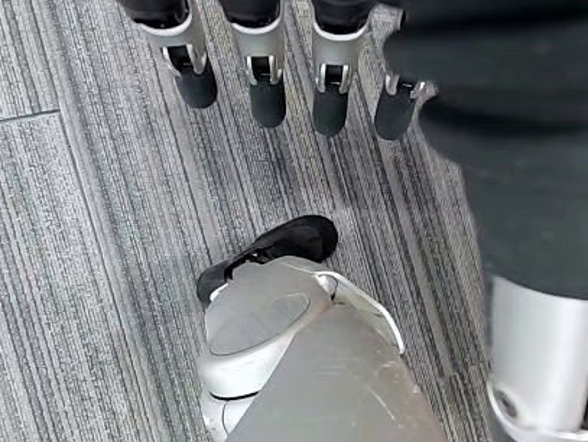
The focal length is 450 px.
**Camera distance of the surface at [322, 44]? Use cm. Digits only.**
14.8

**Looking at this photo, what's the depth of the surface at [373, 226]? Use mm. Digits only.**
583

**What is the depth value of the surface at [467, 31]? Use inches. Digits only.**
2.4

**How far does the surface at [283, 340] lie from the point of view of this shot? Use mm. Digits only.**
212

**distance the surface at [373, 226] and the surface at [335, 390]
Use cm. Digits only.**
46.7

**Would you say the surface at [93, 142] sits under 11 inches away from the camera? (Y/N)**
N

